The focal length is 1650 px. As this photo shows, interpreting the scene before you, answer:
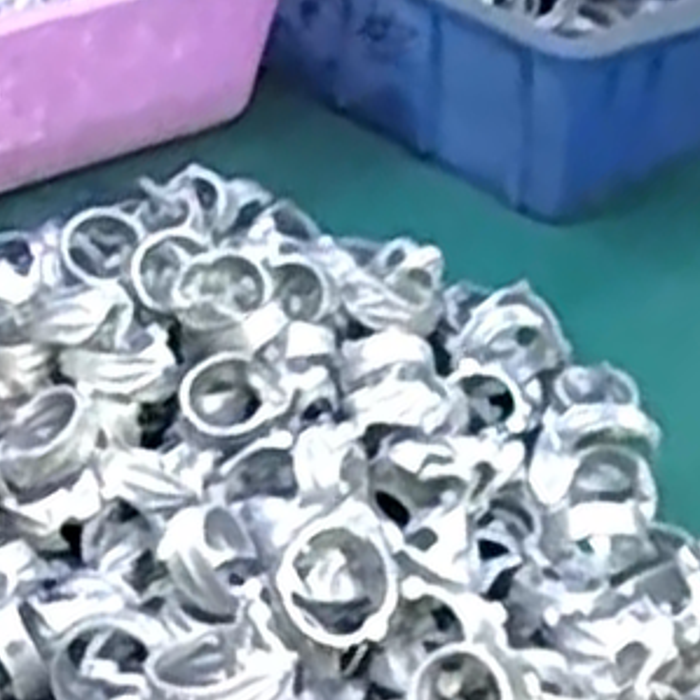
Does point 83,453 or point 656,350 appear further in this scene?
point 656,350

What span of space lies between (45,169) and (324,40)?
0.409 ft

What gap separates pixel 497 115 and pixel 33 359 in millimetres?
215

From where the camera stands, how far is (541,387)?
1.578ft

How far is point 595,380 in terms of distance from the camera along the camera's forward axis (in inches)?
19.25

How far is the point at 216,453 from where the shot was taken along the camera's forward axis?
42.3 cm

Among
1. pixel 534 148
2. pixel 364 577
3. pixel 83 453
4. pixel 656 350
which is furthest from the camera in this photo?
pixel 534 148

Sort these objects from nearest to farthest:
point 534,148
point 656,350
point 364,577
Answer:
1. point 364,577
2. point 656,350
3. point 534,148

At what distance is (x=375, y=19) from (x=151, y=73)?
8.6 centimetres

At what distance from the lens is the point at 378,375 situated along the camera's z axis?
1.468ft

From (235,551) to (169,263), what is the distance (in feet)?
0.36

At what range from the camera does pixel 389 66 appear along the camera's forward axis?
0.62 metres

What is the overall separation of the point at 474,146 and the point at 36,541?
26.1 cm

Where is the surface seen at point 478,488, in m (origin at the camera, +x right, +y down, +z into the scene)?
(0.032, 0.035, 0.416)

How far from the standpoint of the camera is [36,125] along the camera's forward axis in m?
0.57

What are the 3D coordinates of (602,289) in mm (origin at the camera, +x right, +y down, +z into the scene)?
(82, -20, 544)

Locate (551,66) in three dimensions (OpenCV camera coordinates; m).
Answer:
(0.066, -0.093, 0.548)

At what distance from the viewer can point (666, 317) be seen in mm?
533

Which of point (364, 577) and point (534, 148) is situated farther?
point (534, 148)

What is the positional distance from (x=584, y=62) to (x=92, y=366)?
0.673 feet

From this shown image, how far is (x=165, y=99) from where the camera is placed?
1.976 feet

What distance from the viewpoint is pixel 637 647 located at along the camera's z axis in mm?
359
